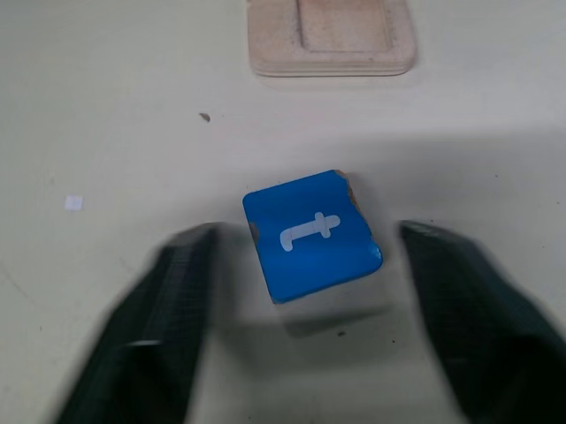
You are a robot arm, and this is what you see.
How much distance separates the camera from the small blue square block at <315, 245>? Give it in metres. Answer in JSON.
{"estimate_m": 0.091}
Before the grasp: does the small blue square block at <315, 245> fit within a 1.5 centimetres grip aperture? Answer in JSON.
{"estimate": false}
